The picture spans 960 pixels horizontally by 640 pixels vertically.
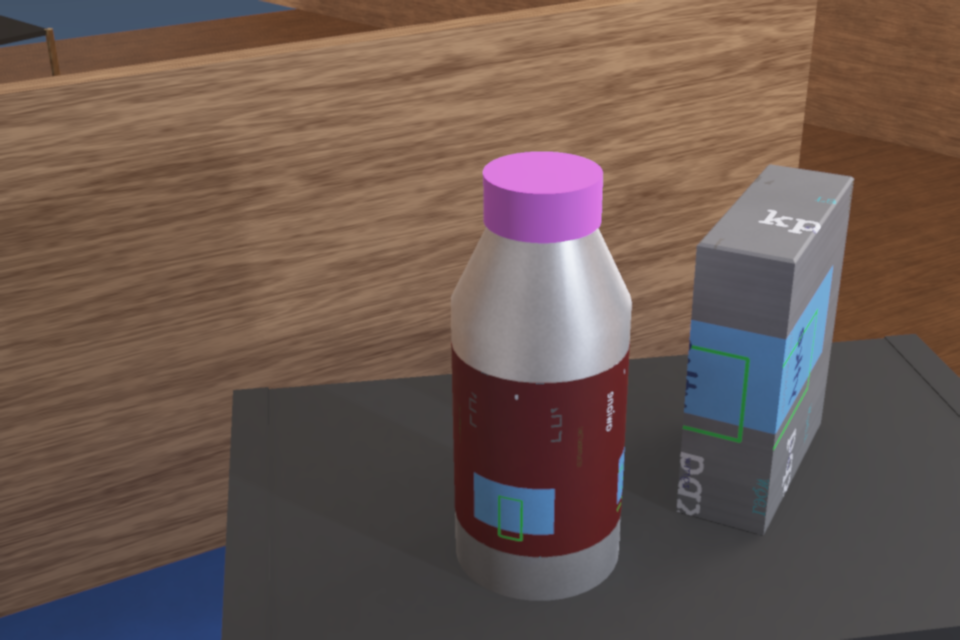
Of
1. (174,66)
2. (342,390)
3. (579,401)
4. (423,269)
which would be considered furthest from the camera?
(423,269)

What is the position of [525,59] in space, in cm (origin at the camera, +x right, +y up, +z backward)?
(2.9, 16.5, -79.3)

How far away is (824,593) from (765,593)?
16 mm

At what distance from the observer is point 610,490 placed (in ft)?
1.12

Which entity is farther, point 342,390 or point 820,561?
point 342,390

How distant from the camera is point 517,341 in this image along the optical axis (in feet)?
1.02

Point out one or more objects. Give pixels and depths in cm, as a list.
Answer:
- bottle [539, 384]: 31.4 cm

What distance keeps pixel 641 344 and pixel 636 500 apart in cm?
56.3

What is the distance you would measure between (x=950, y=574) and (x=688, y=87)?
564 millimetres

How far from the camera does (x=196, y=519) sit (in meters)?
0.81

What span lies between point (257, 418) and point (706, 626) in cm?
17.5

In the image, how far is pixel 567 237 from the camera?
30.7 cm

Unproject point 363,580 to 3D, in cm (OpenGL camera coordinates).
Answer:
(-3.3, -7.4, -35.4)

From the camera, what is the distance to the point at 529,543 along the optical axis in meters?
0.34

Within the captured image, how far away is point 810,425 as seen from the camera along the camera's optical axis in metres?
0.41

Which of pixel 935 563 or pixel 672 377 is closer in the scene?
pixel 935 563

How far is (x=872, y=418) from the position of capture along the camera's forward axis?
0.43 meters

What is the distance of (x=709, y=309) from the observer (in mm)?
347
